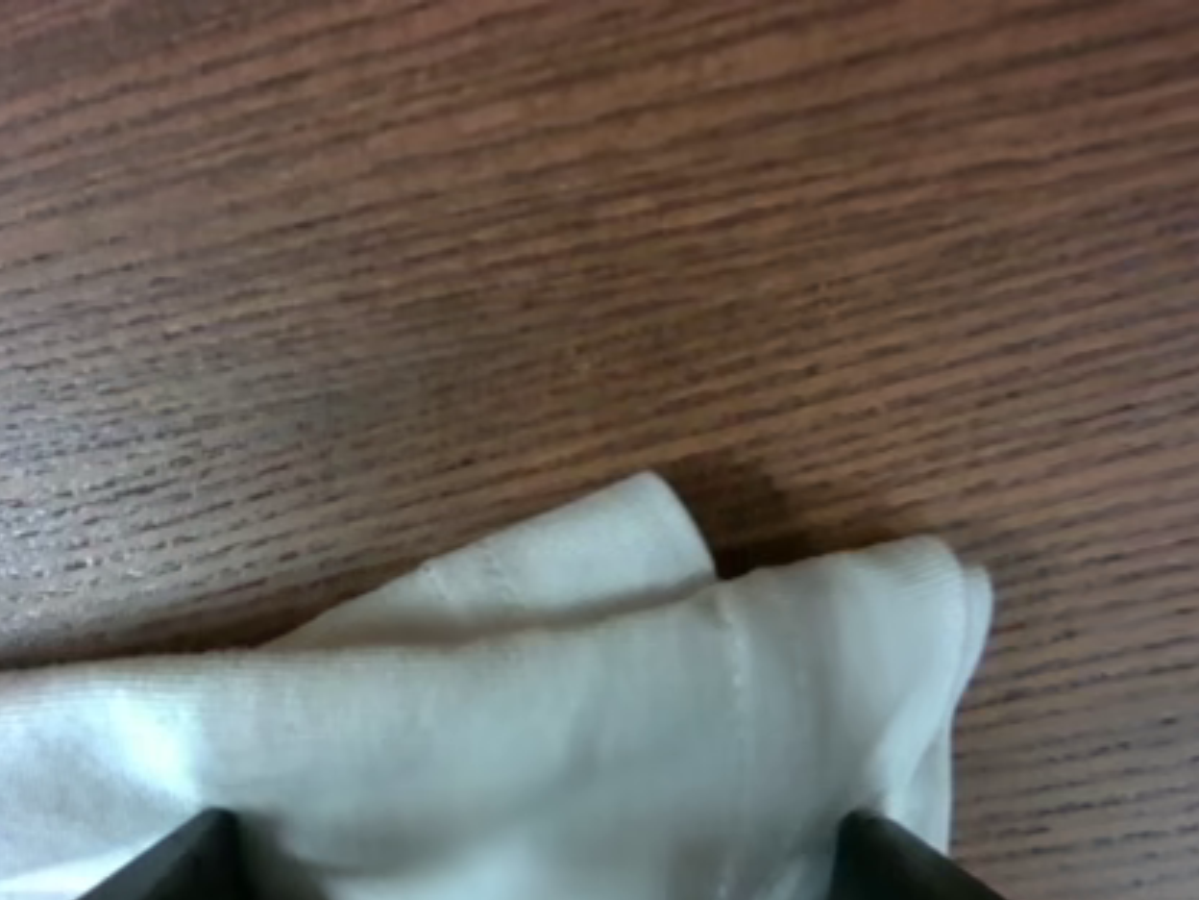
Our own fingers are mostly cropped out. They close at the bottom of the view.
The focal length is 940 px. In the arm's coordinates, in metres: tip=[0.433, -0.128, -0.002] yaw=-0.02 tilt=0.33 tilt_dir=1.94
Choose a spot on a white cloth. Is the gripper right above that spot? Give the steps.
White cloth: at (543, 762)
Going straight down, the gripper lands at: (559, 859)
Gap right in the image ≈ -0.002 m
Gap up in the image ≈ 0.011 m
Image right, in the arm's axes = (cos(yaw), sin(yaw)) = (cos(-0.02), sin(-0.02)) = (1.000, -0.020)
Image up, in the arm's axes = (-sin(yaw), cos(yaw)) = (0.020, 1.000)
Move = gap right × image right + gap up × image up = -0.002 × (1.000, -0.020) + 0.011 × (0.020, 1.000) = (-0.002, 0.011) m
New position = tip + move = (0.433, -0.128) + (-0.002, 0.011) = (0.431, -0.117) m
Distance to move = √((-0.002)² + 0.011²) = 0.011 m
Lined up (within 0.02 m)? 0.011 < 0.02, so yes
